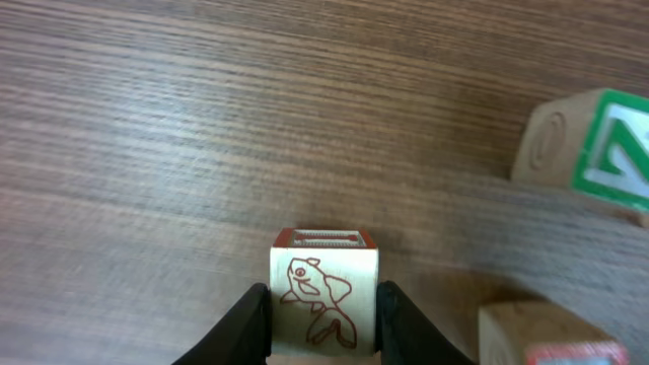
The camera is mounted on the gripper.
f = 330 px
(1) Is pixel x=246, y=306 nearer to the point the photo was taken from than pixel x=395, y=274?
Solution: Yes
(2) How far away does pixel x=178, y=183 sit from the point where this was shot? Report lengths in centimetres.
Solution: 13.0
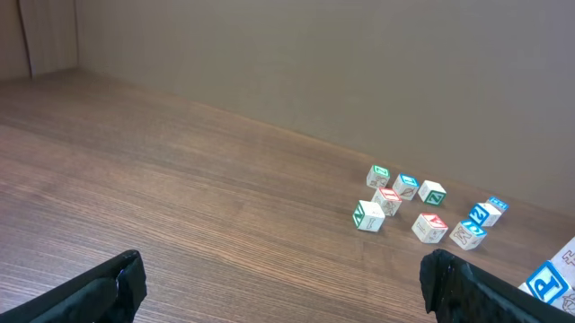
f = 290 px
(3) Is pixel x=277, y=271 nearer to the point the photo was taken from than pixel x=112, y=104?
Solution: Yes
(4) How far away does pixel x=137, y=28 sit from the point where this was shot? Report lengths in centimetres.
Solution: 58.7
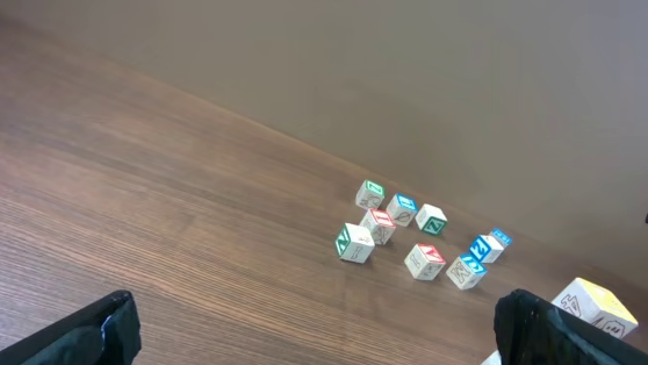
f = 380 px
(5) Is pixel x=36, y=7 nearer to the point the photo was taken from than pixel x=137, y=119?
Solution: No
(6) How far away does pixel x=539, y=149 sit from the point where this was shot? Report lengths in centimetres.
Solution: 63.1
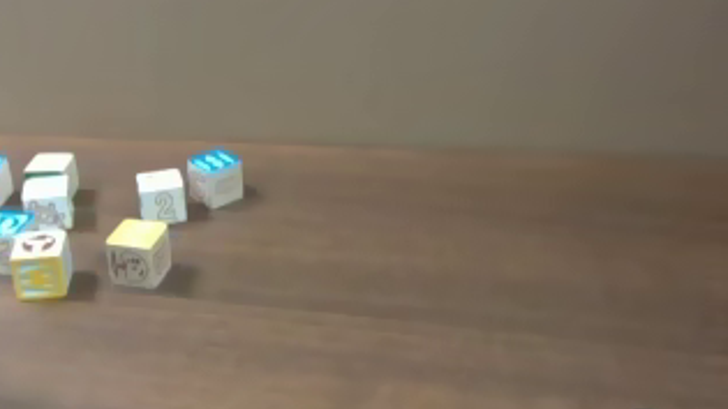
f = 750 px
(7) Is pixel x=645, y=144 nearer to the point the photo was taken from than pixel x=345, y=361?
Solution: No
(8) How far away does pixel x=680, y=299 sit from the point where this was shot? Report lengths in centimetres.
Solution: 45.0
